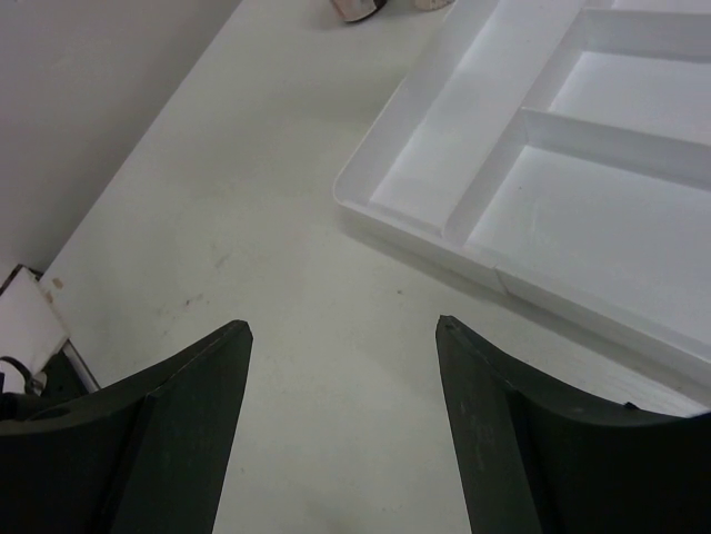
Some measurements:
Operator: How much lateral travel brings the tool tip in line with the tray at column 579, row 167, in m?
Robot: right 0.144 metres
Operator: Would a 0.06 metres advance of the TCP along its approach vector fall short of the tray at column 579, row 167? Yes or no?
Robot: yes
